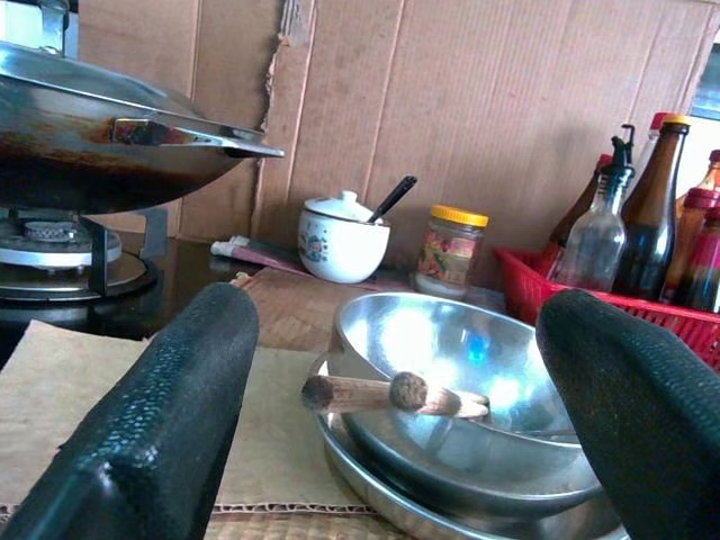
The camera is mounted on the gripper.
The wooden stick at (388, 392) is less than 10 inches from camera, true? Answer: Yep.
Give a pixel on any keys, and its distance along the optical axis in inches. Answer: I can't find the keys in this picture.
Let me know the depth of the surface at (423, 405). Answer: 6.9 inches.
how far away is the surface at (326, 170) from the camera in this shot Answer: 25.4 inches.
